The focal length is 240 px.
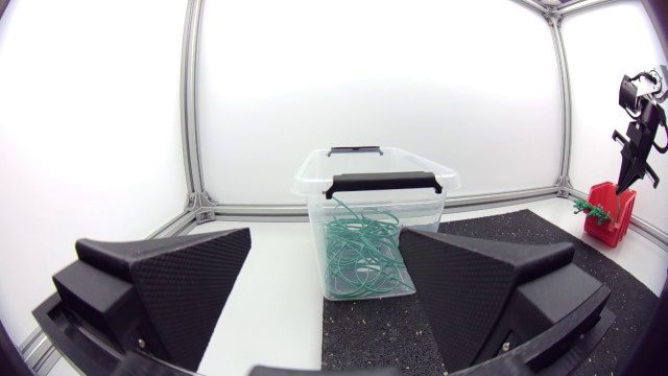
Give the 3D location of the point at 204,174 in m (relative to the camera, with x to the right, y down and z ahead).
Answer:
(-0.352, 0.013, 0.631)

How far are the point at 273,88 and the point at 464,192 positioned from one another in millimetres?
633

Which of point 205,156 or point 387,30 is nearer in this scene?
point 387,30

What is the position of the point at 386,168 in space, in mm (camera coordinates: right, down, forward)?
(134, -4, 498)

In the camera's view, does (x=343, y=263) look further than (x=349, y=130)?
No

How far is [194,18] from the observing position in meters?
0.504

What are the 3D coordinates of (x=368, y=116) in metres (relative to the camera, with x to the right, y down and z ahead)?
(0.116, -0.140, 0.599)

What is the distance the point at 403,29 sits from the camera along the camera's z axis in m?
0.550

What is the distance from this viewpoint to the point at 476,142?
605 millimetres

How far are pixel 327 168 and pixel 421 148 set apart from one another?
28.7 cm

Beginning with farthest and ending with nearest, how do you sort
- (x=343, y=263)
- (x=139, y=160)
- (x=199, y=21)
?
(x=199, y=21) > (x=139, y=160) > (x=343, y=263)

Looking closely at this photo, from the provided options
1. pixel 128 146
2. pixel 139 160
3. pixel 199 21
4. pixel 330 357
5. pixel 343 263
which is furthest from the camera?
pixel 199 21

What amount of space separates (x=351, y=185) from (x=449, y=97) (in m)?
0.535

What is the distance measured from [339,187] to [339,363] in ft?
0.616

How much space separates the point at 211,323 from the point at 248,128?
0.592 m

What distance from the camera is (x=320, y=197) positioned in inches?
9.41

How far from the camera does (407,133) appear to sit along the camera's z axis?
60.5cm

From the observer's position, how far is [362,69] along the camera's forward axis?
576 mm

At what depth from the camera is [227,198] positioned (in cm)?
64.7

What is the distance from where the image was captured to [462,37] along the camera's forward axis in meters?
0.544

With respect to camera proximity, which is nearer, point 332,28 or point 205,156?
point 332,28

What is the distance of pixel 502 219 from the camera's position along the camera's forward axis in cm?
47.5

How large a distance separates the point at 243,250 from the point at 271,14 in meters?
0.661
